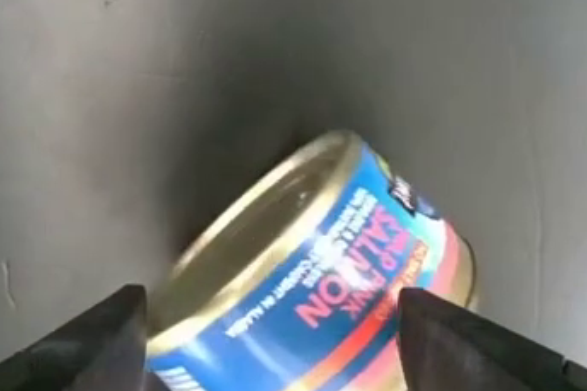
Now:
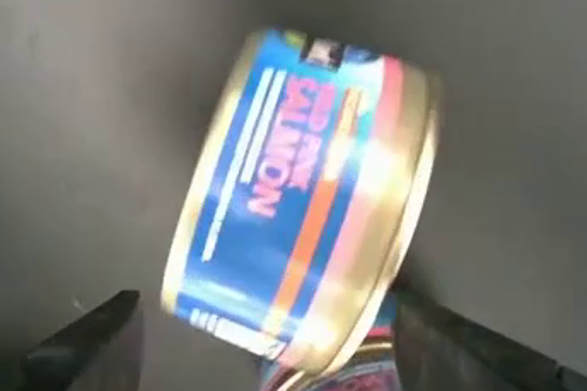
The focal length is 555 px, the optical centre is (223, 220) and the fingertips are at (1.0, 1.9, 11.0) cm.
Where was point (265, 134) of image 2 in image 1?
[341, 251]
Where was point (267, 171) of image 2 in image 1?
[328, 286]
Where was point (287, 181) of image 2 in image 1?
[342, 303]
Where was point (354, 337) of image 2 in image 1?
out of view
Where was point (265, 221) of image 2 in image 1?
[305, 328]
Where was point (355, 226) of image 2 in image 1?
[379, 371]
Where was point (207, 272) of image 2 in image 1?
[220, 346]
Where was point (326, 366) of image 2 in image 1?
out of view
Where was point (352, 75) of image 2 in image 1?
[423, 228]
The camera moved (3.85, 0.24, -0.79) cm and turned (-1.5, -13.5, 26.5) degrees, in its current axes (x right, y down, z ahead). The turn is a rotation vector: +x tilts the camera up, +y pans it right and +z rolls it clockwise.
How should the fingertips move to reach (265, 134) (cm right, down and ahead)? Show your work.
Same point in image 1: (341, 251)
Lens distortion: small
Corrected for the turn = (341, 251) rotated by (1.5, 13.5, -26.5) degrees = (481, 147)
Parallax in x = 481 - 265 = 216 px
Pixels from centre = 481 - 223 = 258 px
Depth = (focal length · move right - pixels from centre · move ahead) / parallax = (555 · 3.85 - 258 · (-0.79)) / 216 = (2136.75 - (-203.82)) / 216 = 2340.57 / 216 = 10.8 cm
Right of the camera = (x - centre x) · depth / focal length = (265 - 223) · 10.8 / 555 = 0.8 cm
Down from the camera = (y - centre y) · depth / focal length = (134 - 220) · 10.8 / 555 = -1.7 cm
Offset = (right, down, depth) - fingertips = (0.8, -1.7, 10.8) - (1.0, 1.9, 11.0) = (-0.2, -3.6, -0.2) cm
Between the fingers? no
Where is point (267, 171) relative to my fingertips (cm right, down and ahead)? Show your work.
Same point in image 1: (328, 286)
Lens distortion: small
Corrected for the turn = (328, 286) rotated by (1.5, 13.5, -26.5) degrees = (485, 187)
Parallax in x = 485 - 267 = 218 px
Pixels from centre = 485 - 223 = 262 px
Depth = (focal length · move right - pixels from centre · move ahead) / parallax = (555 · 3.85 - 262 · (-0.79)) / 218 = (2136.75 - (-206.98)) / 218 = 2343.73 / 218 = 10.8 cm
Right of the camera = (x - centre x) · depth / focal length = (267 - 223) · 10.8 / 555 = 0.9 cm
Down from the camera = (y - centre y) · depth / focal length = (171 - 220) · 10.8 / 555 = -1.0 cm
Offset = (right, down, depth) - fingertips = (0.9, -1.0, 10.8) - (1.0, 1.9, 11.0) = (-0.1, -2.9, -0.2) cm
Between the fingers? no
